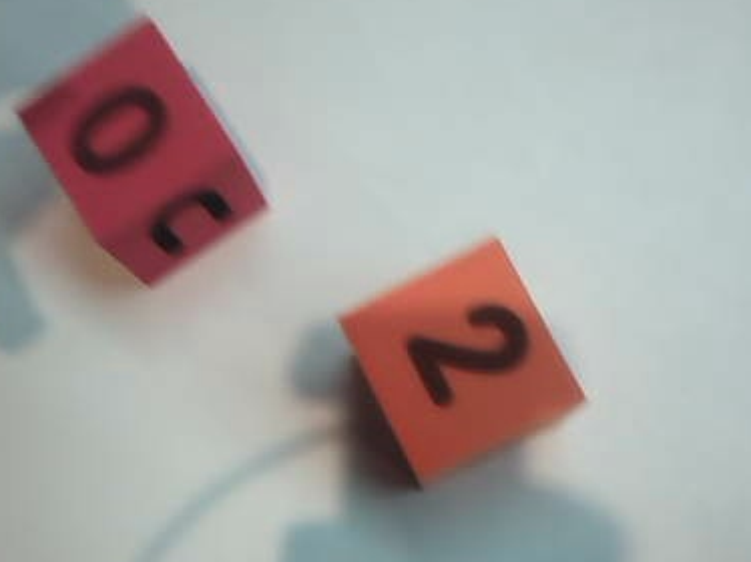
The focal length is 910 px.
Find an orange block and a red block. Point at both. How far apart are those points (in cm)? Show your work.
Orange block: pixel (466, 372), depth ≈ 25.0 cm
Red block: pixel (145, 161), depth ≈ 27.2 cm
Difference in the image plane ≈ 11.2 cm
Depth difference = 27.2 - 25.0 = 2.2 cm
Distance = √(difference in the image plane² + depth difference²) = √(11.2² + 2.2²) = 11.4 cm
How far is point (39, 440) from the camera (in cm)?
31.8
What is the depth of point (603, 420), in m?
0.292
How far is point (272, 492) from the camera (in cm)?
30.4
